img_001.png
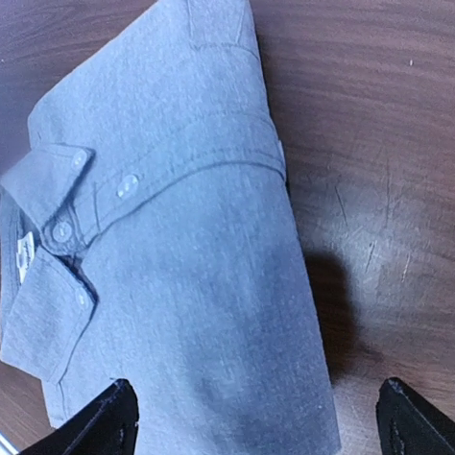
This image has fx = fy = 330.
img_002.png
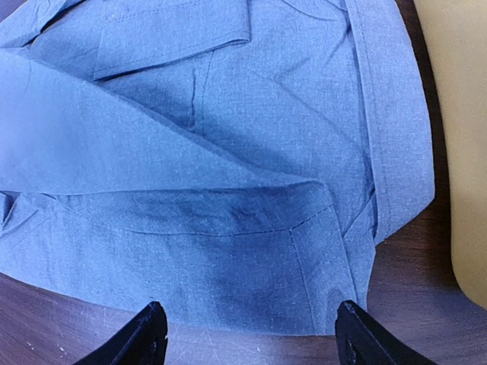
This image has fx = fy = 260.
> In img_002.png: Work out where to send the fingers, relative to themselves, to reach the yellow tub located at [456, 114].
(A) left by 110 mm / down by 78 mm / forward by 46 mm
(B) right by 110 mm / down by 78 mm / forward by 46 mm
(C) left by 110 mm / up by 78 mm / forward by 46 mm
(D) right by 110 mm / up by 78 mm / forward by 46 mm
D
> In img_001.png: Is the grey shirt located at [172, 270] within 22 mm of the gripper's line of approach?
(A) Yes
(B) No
B
